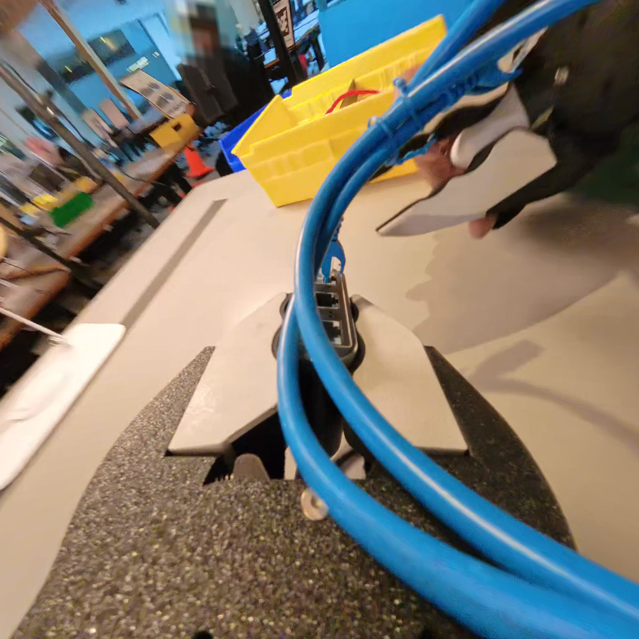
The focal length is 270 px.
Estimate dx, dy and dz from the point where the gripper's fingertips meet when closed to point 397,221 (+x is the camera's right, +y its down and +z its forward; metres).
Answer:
(0.042, -0.042, 0.001)

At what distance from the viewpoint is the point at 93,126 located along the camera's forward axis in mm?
3700

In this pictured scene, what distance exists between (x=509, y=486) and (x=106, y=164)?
2.455 m

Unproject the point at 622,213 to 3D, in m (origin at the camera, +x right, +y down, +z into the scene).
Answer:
(0.244, -0.085, 0.216)

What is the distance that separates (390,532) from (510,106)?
0.206 m

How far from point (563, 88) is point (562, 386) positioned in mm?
160

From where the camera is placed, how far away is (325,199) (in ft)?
0.341

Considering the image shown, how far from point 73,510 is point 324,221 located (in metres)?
0.340

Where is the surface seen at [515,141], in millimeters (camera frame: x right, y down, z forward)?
(98, -89, 134)

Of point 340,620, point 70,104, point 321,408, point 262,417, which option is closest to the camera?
point 340,620

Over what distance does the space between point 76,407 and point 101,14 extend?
7.558 m

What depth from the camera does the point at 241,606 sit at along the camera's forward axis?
0.126 ft

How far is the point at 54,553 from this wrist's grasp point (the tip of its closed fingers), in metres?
0.315

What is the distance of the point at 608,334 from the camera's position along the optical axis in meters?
0.172

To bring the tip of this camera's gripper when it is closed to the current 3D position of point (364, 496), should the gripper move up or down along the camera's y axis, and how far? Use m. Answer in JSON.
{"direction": "down", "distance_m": 0.043}

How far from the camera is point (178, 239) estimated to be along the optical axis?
0.551 metres

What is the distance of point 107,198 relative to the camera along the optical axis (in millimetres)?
1742

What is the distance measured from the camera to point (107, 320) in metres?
0.450

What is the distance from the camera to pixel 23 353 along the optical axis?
4.004ft

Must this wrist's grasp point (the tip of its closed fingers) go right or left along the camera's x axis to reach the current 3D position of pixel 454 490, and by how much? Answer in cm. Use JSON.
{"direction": "right", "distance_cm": 2.6}

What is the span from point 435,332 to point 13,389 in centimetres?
60.2

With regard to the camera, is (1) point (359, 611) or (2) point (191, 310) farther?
(2) point (191, 310)

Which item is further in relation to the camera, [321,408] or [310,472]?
[321,408]

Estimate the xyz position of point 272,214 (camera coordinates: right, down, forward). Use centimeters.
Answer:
(-8.1, -17.9, 45.7)

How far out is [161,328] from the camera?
372 mm

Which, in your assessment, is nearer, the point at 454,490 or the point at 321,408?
the point at 454,490

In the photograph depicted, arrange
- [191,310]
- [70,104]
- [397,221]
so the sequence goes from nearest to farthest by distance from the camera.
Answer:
[397,221]
[191,310]
[70,104]
